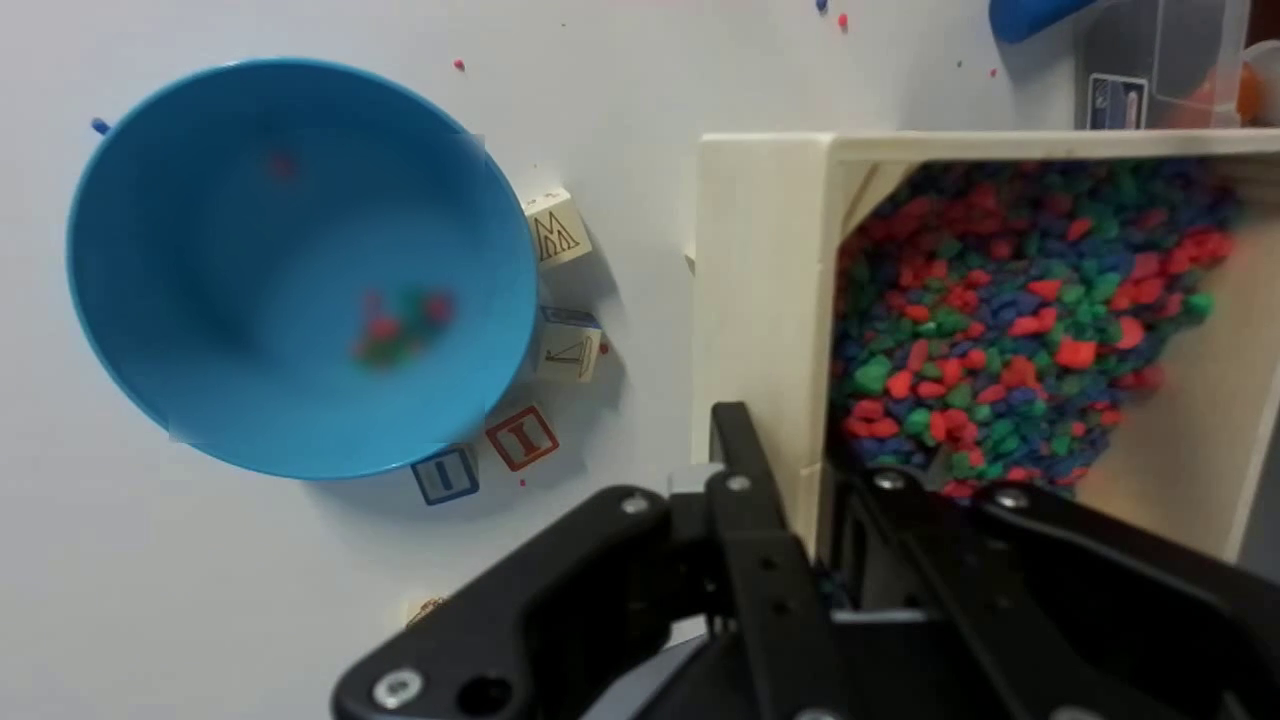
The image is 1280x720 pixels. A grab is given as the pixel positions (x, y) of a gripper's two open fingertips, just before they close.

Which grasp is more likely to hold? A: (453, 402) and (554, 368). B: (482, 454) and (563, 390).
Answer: B

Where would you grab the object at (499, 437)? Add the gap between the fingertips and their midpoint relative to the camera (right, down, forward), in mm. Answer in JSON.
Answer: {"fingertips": [[479, 443], [561, 397]], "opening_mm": 52, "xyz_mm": [-69, 30, 404]}

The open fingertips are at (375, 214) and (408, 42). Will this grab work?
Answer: Yes

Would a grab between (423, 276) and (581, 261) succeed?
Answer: Yes

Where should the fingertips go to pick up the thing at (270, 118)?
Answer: [[328, 43], [331, 198]]

